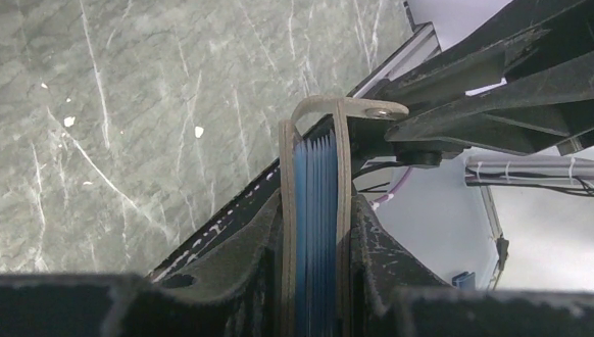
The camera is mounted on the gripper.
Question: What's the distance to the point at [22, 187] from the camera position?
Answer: 31.5cm.

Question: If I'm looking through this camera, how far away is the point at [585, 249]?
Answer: 97.9cm.

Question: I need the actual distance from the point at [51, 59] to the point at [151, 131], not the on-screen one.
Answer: 8.8cm.

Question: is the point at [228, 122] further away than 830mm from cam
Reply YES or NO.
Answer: NO.

